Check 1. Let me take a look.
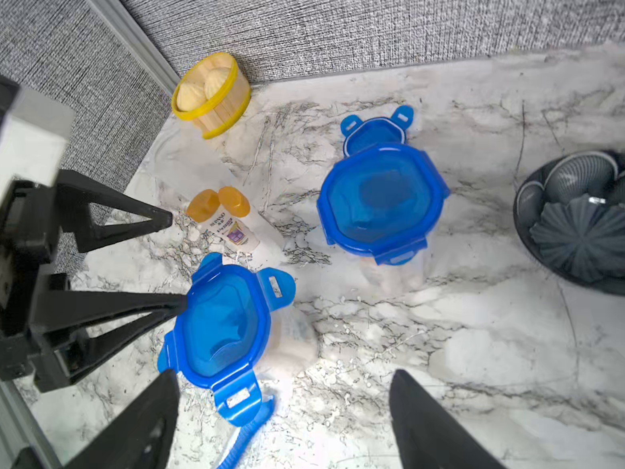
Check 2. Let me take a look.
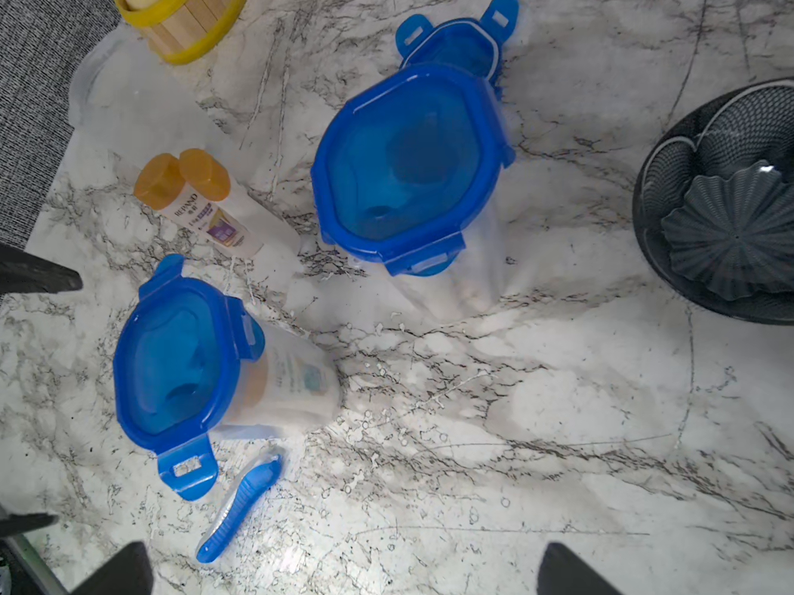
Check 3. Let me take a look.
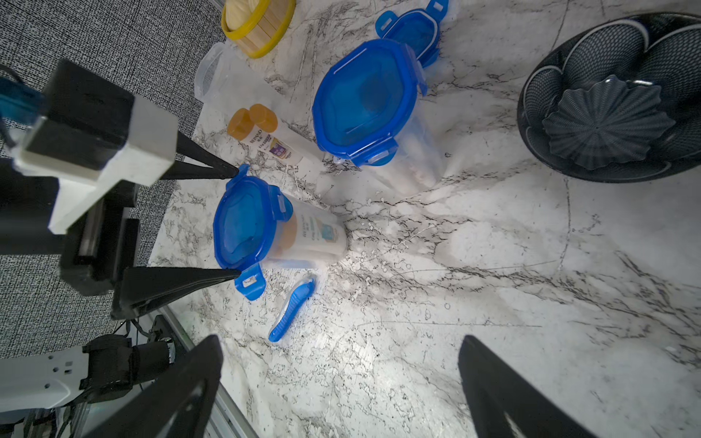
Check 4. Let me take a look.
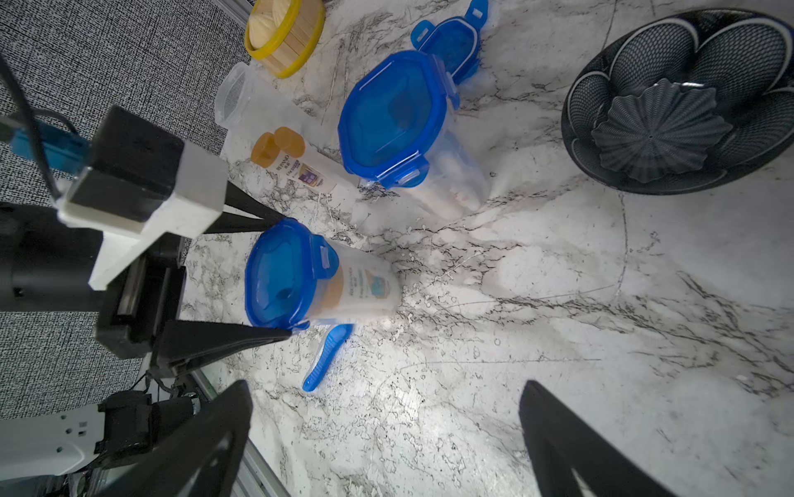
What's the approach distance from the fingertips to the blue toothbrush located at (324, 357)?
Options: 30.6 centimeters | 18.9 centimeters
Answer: 18.9 centimeters
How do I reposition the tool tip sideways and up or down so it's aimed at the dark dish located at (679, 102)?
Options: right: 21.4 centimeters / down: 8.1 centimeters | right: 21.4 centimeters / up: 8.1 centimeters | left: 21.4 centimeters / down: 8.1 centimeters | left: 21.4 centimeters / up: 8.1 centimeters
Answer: right: 21.4 centimeters / up: 8.1 centimeters
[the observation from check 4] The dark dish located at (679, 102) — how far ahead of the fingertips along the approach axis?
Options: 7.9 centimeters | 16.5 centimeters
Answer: 16.5 centimeters
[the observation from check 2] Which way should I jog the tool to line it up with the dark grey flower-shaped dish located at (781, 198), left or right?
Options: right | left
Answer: right
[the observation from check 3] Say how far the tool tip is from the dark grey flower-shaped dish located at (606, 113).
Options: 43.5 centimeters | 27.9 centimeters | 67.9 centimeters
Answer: 27.9 centimeters
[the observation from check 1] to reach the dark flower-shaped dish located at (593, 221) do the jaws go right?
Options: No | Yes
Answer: Yes
